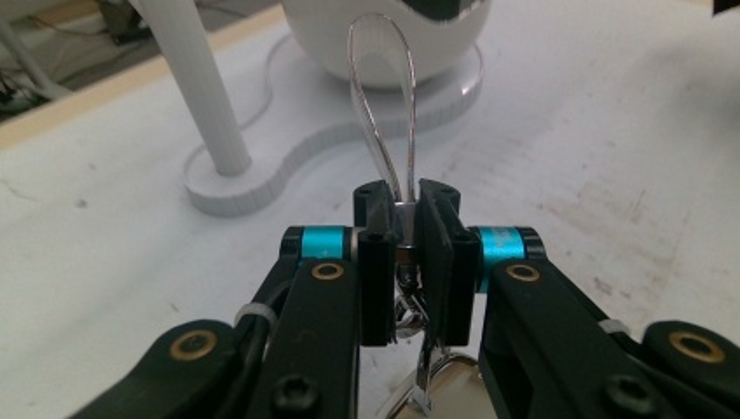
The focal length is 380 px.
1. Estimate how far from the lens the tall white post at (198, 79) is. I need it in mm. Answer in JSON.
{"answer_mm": 172}
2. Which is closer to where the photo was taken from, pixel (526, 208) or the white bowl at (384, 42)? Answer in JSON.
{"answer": "white bowl at (384, 42)"}
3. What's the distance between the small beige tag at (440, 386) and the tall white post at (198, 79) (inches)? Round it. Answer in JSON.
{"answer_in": 7}
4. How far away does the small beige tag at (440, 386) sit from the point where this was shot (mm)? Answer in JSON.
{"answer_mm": 142}
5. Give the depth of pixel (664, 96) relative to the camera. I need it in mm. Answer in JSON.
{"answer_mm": 275}
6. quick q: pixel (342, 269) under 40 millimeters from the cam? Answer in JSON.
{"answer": false}
